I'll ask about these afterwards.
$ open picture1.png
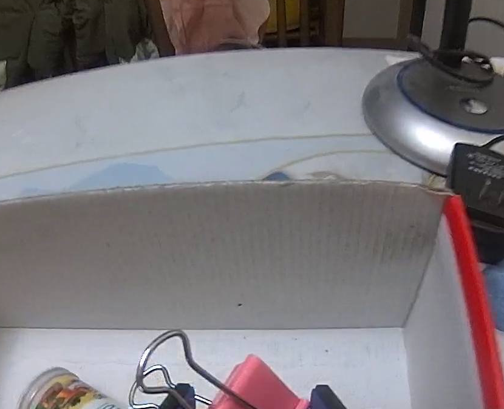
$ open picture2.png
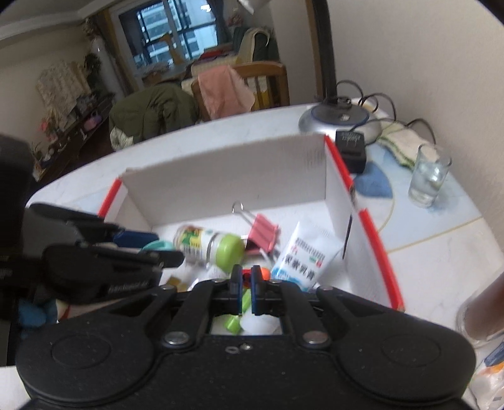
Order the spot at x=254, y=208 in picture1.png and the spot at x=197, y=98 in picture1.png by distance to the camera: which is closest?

spot at x=254, y=208 in picture1.png

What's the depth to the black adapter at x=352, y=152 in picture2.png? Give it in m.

0.327

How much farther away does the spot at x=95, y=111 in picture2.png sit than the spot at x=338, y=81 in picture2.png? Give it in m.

2.349

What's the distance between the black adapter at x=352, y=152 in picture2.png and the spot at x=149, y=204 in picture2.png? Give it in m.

0.313

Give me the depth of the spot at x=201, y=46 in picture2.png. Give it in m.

3.704

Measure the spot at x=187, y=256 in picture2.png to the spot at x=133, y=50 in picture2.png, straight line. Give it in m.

5.234

